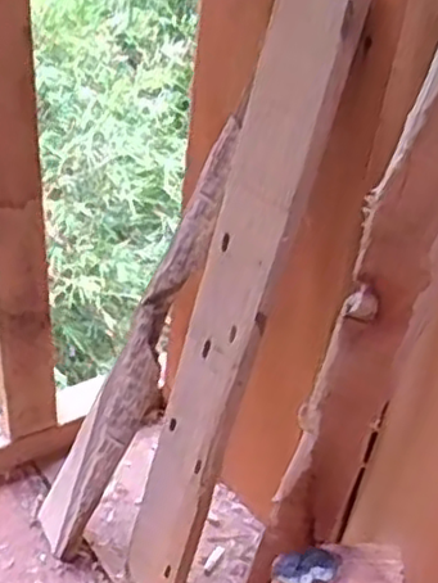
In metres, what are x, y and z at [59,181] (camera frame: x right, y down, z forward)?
(-0.543, -0.370, 2.792)

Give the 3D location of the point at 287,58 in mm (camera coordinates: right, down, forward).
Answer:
(41, -145, 529)

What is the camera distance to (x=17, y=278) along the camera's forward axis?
690mm

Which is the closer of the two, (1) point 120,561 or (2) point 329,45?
(2) point 329,45

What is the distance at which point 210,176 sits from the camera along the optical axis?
0.616 meters

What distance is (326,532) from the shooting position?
25.60 inches

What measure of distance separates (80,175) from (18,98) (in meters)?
2.310

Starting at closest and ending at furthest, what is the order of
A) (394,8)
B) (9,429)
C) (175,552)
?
(394,8), (175,552), (9,429)

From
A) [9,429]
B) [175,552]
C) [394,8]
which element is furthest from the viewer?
[9,429]

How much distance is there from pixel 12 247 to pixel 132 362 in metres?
0.138

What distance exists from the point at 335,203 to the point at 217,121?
123 mm

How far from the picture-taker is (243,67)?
0.614 m

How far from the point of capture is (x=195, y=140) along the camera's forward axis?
0.697 m

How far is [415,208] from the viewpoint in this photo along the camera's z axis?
49.3cm

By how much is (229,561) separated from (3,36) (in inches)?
19.19

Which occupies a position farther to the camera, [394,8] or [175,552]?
[175,552]

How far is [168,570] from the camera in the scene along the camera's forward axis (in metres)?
0.687

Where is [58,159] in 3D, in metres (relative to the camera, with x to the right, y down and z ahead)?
(-0.549, -0.445, 2.799)

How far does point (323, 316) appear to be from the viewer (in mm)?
675

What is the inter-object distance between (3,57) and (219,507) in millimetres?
460

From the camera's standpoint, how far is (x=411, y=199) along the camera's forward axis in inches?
19.29

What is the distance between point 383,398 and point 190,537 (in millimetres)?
207
